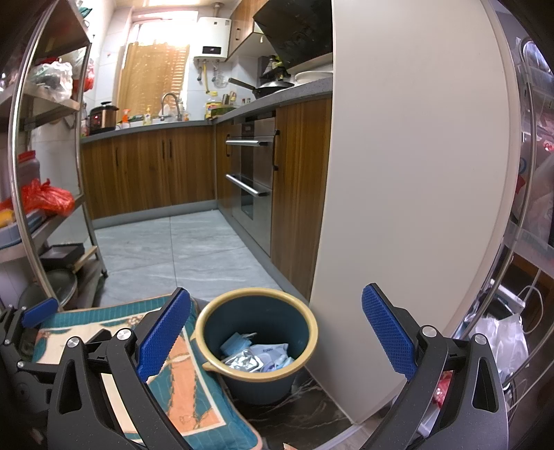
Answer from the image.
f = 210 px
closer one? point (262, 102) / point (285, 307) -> point (285, 307)
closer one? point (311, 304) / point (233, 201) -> point (311, 304)
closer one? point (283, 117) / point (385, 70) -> point (385, 70)
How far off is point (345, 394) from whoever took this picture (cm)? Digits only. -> 40.0
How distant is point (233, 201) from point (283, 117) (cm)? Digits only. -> 77.8
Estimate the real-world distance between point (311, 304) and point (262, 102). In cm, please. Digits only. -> 72.9
